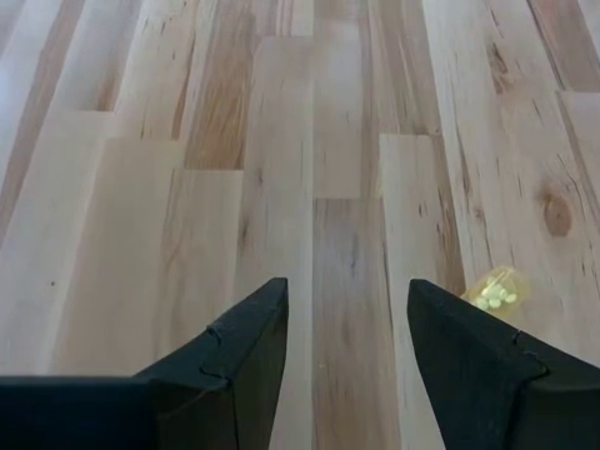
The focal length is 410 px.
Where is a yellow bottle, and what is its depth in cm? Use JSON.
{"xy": [494, 290], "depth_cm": 22.7}
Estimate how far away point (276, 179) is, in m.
0.253
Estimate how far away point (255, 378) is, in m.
0.068
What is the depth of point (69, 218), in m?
0.237
